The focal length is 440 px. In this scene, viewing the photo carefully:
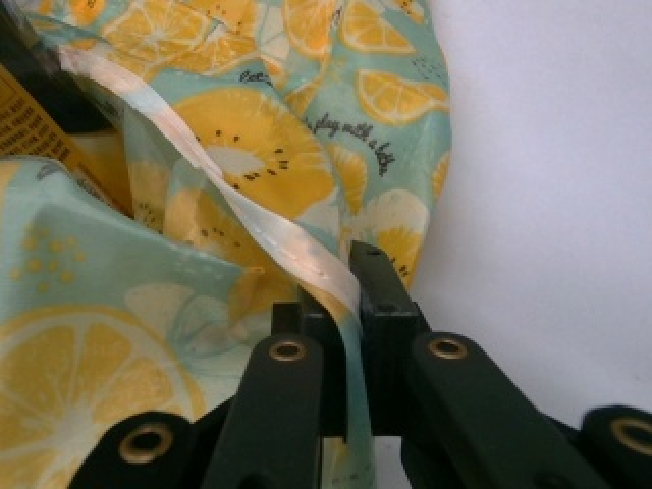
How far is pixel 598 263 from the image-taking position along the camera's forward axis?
0.459ft

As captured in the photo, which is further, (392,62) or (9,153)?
(392,62)

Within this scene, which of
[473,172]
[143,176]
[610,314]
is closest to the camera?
[143,176]

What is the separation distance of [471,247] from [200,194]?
9.1cm

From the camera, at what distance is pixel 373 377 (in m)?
0.078

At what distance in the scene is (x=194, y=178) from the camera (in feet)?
0.315

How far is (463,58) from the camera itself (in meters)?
0.196

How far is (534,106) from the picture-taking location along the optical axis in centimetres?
17.6

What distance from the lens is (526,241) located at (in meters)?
0.147

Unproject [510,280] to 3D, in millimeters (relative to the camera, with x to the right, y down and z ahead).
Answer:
(57, 11, 141)

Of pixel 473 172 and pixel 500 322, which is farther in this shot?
pixel 473 172

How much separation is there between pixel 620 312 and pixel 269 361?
0.113m

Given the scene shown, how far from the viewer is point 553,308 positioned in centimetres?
13.5

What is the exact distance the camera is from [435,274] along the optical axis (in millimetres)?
145

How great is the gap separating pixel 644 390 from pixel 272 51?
0.565 ft

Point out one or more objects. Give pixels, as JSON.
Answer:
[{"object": "pale drawstring ribbon", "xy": [278, 231]}]

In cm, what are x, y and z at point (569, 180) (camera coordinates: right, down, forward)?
(8.3, -2.2, 15.7)

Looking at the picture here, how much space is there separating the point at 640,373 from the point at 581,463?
9.4 cm
